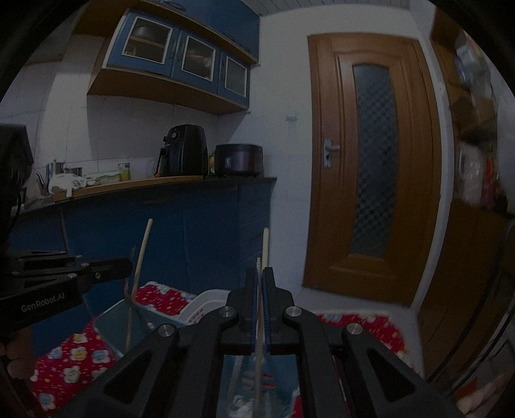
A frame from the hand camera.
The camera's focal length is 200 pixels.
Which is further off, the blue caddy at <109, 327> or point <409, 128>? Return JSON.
{"answer": "point <409, 128>"}
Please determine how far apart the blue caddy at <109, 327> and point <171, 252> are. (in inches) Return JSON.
{"answer_in": 24.5}
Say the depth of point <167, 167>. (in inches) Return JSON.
{"answer_in": 36.5}
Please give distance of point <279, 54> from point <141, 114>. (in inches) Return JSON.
{"answer_in": 43.5}
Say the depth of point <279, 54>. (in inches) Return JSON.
{"answer_in": 43.5}
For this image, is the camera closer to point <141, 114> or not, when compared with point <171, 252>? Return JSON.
{"answer": false}
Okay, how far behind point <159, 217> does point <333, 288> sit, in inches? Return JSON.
{"answer_in": 25.2}
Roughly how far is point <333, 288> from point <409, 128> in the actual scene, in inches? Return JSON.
{"answer_in": 47.9}
